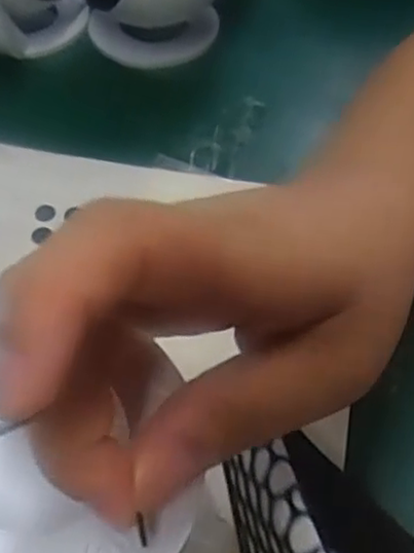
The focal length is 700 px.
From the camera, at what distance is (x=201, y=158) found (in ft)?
1.300

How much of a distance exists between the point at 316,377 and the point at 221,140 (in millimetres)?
271

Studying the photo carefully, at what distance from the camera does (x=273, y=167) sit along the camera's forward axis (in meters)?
0.396

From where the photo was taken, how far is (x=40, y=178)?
379mm

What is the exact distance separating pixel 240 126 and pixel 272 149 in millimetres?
25

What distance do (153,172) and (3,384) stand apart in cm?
27.9

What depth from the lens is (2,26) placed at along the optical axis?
0.429 m

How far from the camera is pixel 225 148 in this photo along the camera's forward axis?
40.5 centimetres

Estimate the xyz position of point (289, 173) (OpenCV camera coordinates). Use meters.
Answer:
(0.047, -0.060, 0.397)

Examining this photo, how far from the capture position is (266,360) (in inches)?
6.12

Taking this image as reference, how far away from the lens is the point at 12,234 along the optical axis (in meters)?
0.359

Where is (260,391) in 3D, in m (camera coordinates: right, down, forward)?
(0.012, 0.025, 0.155)

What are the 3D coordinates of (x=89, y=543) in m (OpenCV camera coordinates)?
(-0.025, 0.057, 0.156)

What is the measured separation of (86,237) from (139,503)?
0.192 feet

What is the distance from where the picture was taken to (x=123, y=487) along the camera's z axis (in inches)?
5.79

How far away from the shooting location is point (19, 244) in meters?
0.355
